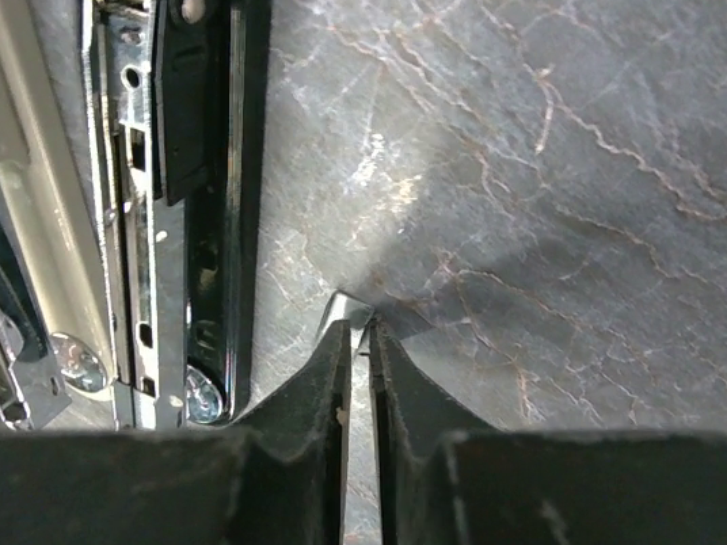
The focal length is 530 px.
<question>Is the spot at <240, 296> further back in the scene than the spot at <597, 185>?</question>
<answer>Yes.</answer>
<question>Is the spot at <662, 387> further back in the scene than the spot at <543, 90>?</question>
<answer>Yes.</answer>
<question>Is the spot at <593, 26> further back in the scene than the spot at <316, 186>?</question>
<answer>No.</answer>
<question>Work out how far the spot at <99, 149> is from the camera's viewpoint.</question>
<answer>0.116 m.</answer>
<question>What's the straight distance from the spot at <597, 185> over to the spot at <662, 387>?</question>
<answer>0.056 m.</answer>
